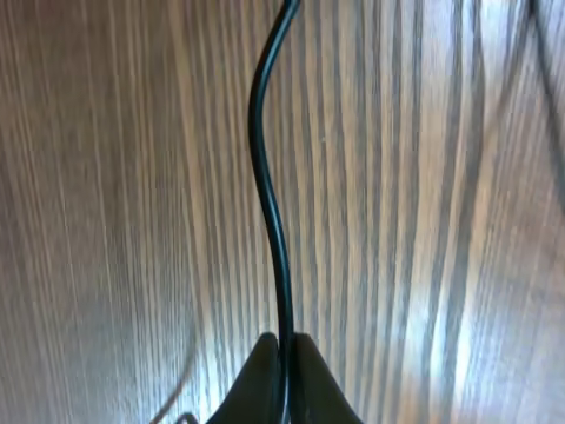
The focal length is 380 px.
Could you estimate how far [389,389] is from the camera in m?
0.22

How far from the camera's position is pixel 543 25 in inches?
6.78

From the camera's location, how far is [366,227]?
0.19 metres

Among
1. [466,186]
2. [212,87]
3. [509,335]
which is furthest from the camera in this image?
[509,335]

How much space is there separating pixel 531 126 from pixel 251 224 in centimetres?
14.6

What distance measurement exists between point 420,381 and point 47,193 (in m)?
0.22

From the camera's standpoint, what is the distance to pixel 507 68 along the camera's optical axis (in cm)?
17.6

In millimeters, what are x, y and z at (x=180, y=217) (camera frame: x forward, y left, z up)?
(181, 48, -3)

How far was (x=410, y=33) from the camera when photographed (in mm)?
168

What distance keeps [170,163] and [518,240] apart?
0.18 meters

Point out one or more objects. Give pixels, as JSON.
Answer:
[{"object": "black cable", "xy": [265, 178]}]

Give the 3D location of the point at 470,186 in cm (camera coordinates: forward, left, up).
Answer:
(19.0, -9.4, 1.3)

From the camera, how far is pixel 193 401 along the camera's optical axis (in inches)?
8.24

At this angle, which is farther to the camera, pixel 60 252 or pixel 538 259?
pixel 538 259

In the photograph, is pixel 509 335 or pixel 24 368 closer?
pixel 24 368

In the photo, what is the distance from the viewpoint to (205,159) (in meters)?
0.17

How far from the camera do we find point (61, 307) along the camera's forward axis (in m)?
0.19

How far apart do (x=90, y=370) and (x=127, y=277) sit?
0.189 ft
